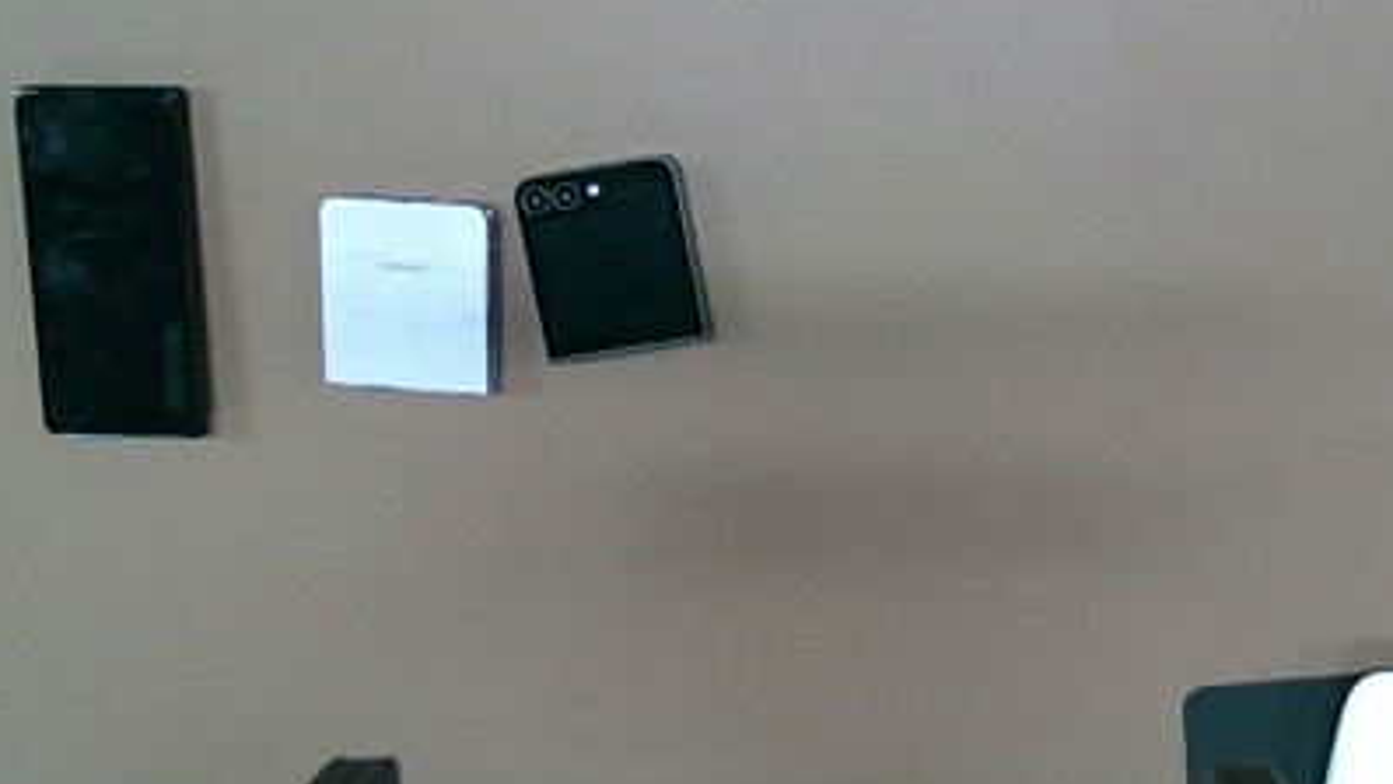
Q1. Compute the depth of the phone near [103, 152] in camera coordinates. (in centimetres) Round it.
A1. 59 cm.

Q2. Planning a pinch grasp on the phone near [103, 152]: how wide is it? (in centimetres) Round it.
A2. 8 cm.

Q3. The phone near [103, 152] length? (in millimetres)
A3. 155 mm.

